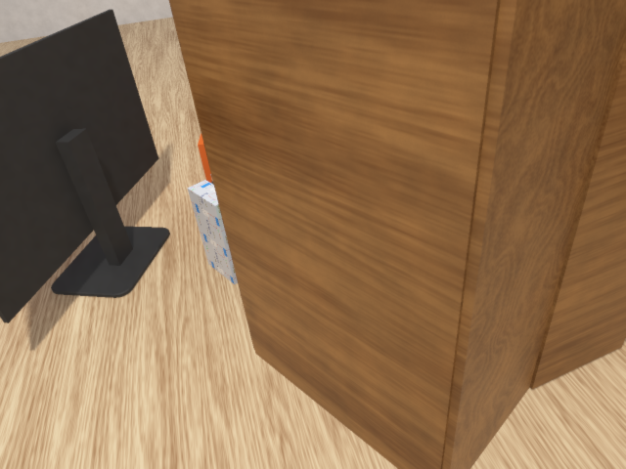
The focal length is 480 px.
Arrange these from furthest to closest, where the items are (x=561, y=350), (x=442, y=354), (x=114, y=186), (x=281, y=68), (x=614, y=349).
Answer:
(x=114, y=186)
(x=614, y=349)
(x=561, y=350)
(x=442, y=354)
(x=281, y=68)

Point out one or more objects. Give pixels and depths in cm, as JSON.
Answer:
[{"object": "monitor", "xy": [67, 169], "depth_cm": 84.4}]

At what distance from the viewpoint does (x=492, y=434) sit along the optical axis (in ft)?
1.978

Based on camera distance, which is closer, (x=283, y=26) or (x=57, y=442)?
(x=283, y=26)

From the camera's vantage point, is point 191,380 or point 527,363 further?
point 191,380

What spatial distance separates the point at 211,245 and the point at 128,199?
0.423 m

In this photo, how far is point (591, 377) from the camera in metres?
0.672

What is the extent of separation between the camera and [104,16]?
3.071 feet

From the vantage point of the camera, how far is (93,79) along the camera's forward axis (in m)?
0.910

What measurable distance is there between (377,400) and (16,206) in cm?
60.8

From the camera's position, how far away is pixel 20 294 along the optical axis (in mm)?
751

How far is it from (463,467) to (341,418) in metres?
0.163

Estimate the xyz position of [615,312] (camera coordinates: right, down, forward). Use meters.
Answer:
(0.402, 0.103, 0.639)

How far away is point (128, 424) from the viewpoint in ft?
2.228

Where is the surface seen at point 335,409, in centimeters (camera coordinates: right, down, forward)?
(3.1, 23.4, 64.3)

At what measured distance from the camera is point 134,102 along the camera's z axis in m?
1.047

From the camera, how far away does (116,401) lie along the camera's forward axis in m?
0.713

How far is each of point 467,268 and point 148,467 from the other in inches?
19.92
